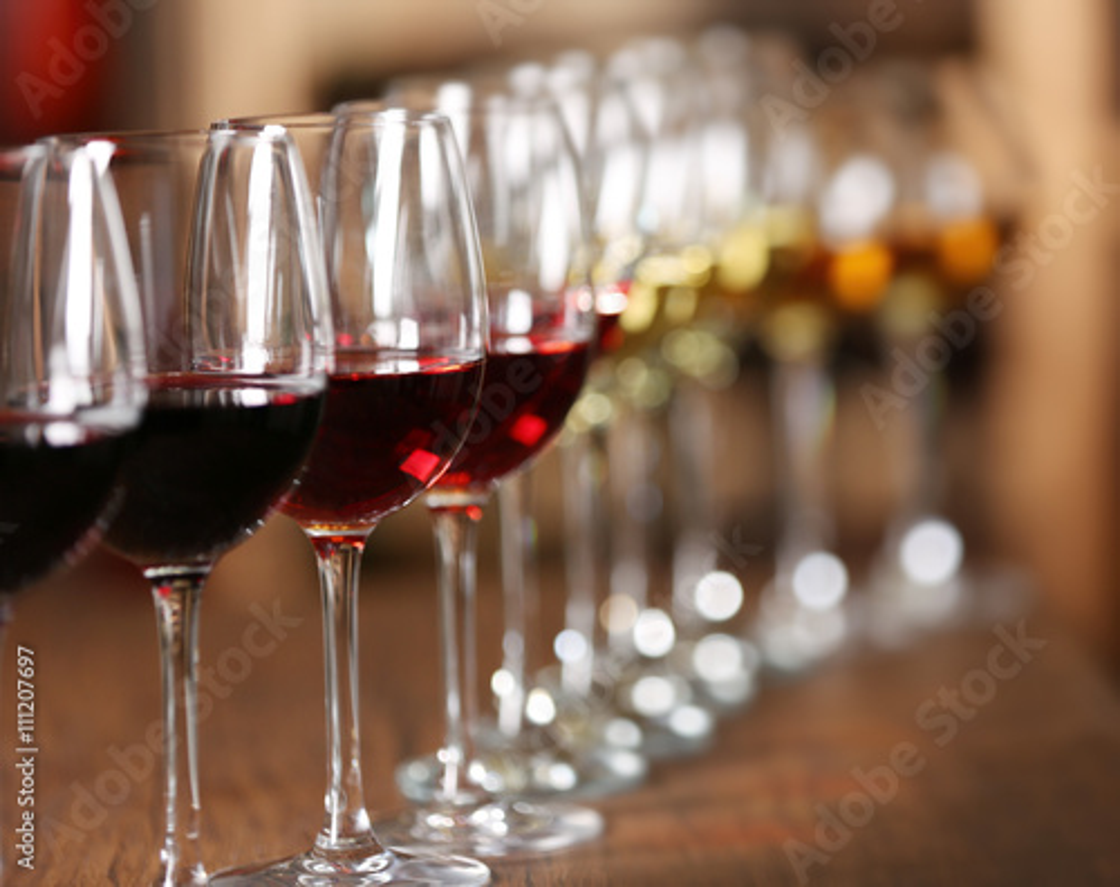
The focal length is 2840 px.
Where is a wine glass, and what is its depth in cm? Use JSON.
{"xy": [379, 424], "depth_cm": 75.0}
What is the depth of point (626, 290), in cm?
99.2
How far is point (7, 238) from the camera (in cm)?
65.4
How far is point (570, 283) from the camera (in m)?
0.853
